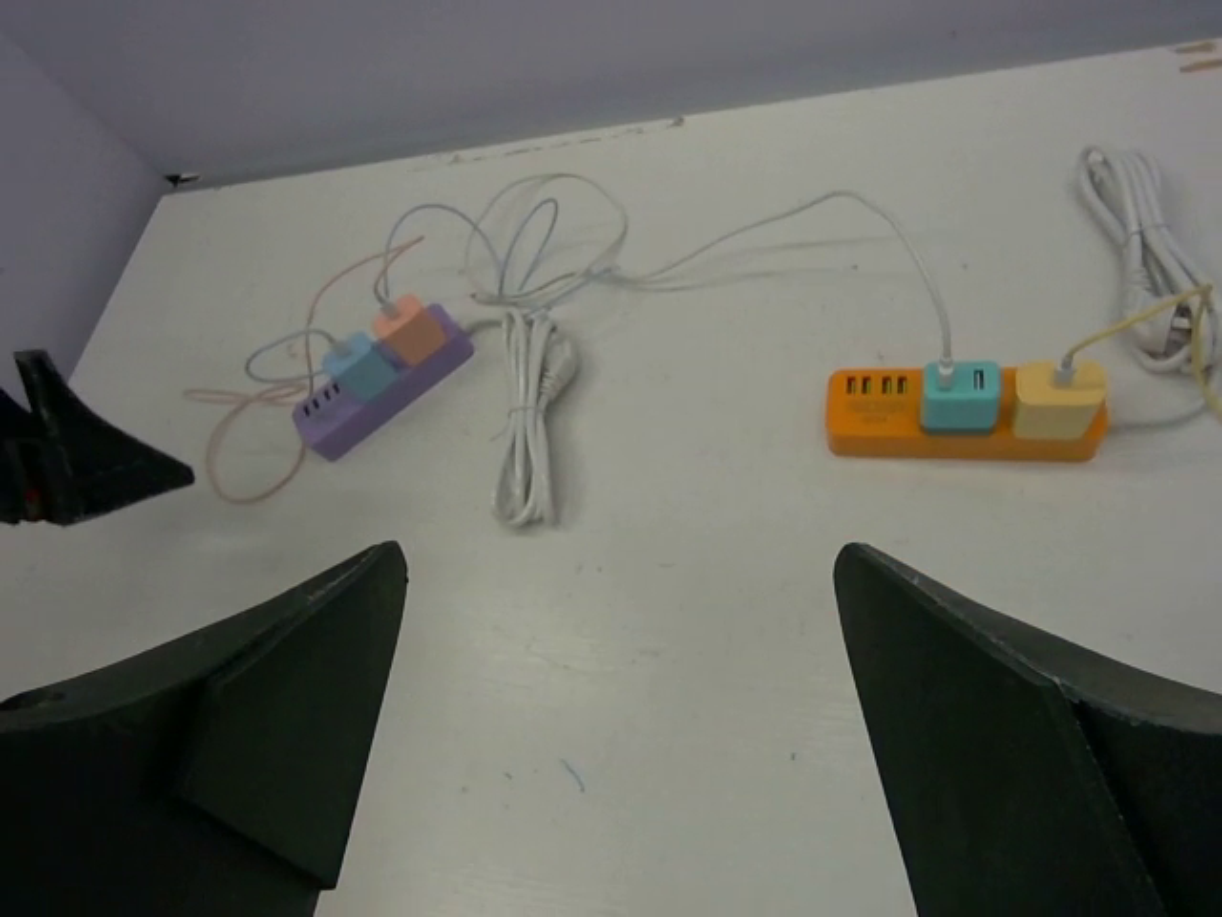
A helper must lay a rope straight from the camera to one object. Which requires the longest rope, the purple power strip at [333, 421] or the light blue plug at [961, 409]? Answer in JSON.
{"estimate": "the purple power strip"}

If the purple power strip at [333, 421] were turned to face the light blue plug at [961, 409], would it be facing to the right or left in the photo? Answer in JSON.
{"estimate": "right"}

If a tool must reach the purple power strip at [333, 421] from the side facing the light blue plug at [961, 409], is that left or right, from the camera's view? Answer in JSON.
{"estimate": "right"}

